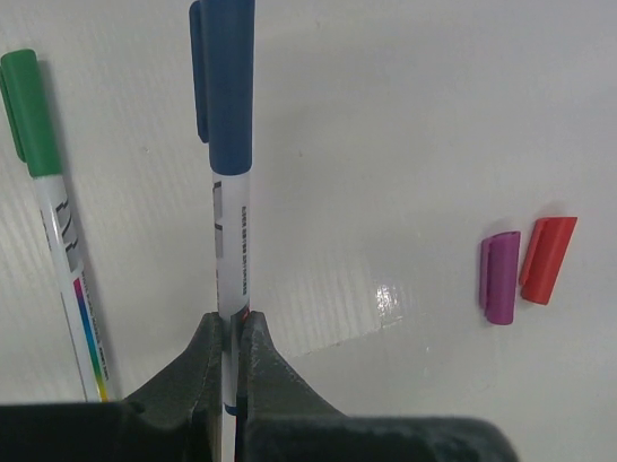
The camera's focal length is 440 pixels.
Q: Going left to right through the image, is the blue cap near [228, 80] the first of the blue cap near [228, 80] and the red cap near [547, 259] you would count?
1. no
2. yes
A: 2
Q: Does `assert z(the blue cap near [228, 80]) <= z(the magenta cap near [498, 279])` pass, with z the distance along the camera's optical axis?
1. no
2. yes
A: 2
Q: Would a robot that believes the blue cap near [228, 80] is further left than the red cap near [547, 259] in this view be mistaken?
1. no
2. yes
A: 1
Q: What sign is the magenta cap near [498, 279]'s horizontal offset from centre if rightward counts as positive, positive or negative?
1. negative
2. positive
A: 2
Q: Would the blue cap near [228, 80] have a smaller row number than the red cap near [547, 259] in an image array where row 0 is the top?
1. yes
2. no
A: 1
